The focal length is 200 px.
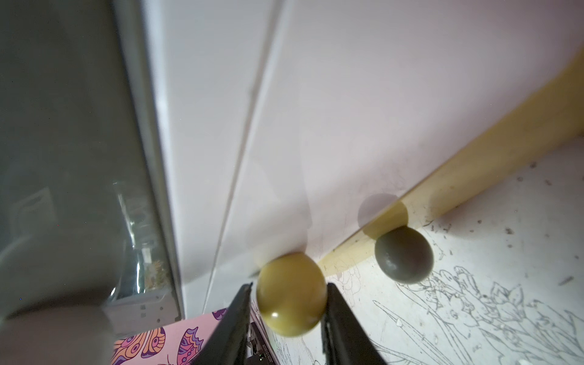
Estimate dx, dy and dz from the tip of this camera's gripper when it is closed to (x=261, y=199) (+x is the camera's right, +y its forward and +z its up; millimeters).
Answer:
(-7, -45, 46)

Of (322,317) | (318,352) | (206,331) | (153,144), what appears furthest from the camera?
(206,331)

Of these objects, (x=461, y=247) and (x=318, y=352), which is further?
(x=318, y=352)

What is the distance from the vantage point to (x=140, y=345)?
23.18 inches

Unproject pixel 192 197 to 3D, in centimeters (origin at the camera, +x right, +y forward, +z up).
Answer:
(-1.9, 4.2, -0.3)

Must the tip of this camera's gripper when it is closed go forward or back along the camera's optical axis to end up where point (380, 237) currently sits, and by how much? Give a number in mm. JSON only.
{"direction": "forward", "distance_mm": 33}

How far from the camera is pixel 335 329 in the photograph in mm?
73

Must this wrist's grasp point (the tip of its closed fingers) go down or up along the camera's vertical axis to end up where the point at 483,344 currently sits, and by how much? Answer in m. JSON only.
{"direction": "down", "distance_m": 0.035}

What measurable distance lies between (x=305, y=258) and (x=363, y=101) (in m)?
0.075

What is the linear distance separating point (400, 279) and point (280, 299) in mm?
71

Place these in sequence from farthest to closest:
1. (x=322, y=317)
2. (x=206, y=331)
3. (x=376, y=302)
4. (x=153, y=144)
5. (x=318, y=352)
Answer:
(x=206, y=331), (x=318, y=352), (x=376, y=302), (x=322, y=317), (x=153, y=144)

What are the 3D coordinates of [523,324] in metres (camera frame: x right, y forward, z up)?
(0.115, 0.100, -0.066)

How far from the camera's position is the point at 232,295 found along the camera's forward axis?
126 mm

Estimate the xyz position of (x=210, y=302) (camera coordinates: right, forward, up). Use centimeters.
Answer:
(-4.6, 12.3, -6.9)

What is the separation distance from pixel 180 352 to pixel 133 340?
14.0cm

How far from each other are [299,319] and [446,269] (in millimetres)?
106

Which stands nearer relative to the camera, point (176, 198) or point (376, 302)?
point (176, 198)

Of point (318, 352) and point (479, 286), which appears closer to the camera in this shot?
point (479, 286)

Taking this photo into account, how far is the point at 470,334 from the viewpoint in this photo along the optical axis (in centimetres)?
11.9

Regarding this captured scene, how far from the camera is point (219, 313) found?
68.4cm

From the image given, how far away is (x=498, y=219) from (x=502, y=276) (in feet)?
0.090

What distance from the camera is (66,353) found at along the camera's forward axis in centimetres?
5.0

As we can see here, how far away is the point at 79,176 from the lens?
0.116 ft

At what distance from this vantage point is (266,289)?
8.7cm

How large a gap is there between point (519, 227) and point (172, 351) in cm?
84.2

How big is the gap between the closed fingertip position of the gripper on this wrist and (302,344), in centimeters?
26.7

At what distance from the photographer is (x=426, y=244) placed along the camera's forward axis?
113 millimetres
